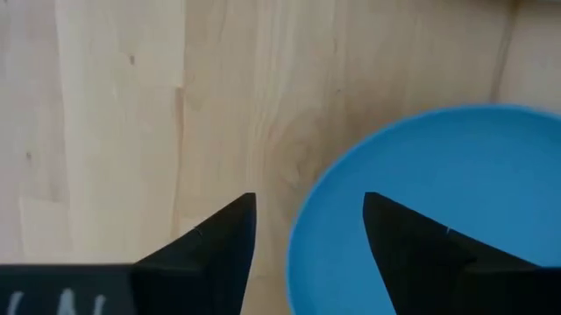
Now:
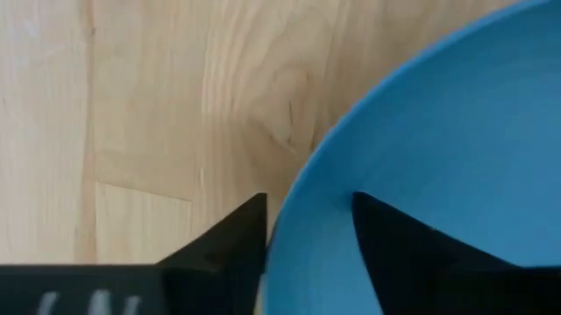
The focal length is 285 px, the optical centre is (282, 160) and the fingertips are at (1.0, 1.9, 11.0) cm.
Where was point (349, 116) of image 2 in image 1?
[331, 170]
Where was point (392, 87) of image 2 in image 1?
[352, 154]
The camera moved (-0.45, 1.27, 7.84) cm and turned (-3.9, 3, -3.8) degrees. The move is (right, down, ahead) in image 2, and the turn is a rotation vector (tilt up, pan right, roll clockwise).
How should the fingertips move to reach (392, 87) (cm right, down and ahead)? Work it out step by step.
Same point in image 1: (352, 154)
Lens distortion: small
Without the rotation = (352, 154) rotated by (3.9, -3, 3.8) degrees = (337, 139)
Parallax in x = 337 − 392 = -55 px
Pixels from centre = 337 − 282 = 55 px
Depth = (focal length × move right − pixels from centre × move ahead) / parallax = (285 × (-0.45) − 55 × 7.84) / (-55) = (-128.25 − 431.2) / (-55) = -559.45 / (-55) = 10.2 cm
Right of the camera = (x − centre x) × depth / focal length = (392 − 282) × 10.2 / 285 = 3.9 cm
Down from the camera = (y − centre y) × depth / focal length = (87 − 160) × 10.2 / 285 = -2.6 cm
From the fingertips = (right, down, depth) − fingertips = (3.9, -2.6, 10.2) − (1.0, 1.9, 11.0) = (2.9, -4.5, -0.8) cm
Between the fingers? no
